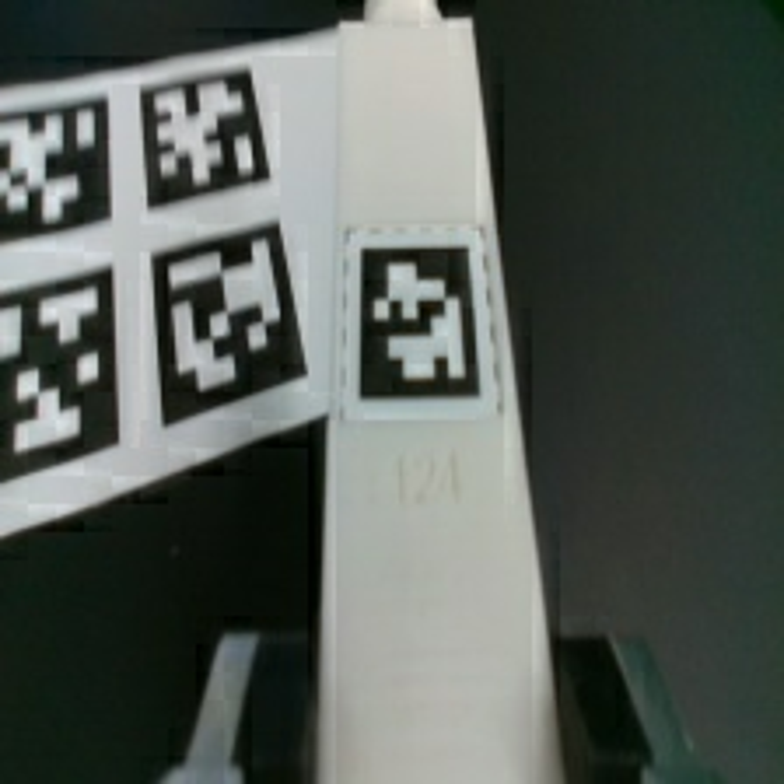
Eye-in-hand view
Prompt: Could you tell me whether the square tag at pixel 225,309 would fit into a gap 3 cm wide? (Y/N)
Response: N

